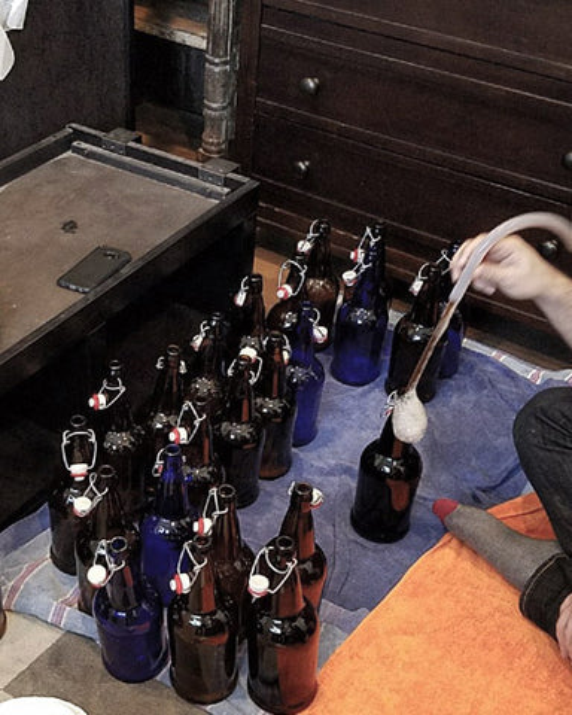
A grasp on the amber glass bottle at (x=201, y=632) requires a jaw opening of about 0.09 m.
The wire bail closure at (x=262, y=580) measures 0.05 m across.
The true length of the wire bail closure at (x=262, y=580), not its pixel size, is 0.07 m.
